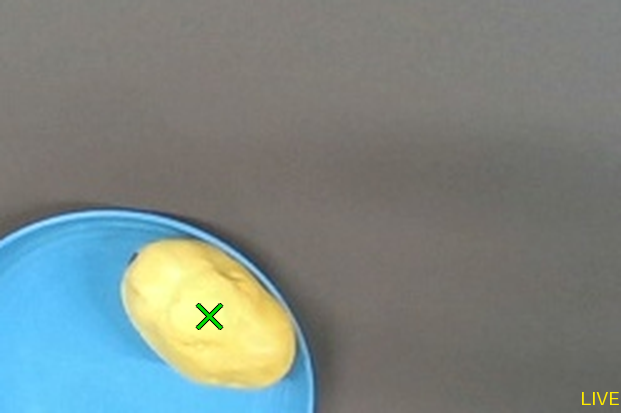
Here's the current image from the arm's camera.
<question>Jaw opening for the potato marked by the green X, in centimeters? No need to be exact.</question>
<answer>6cm</answer>
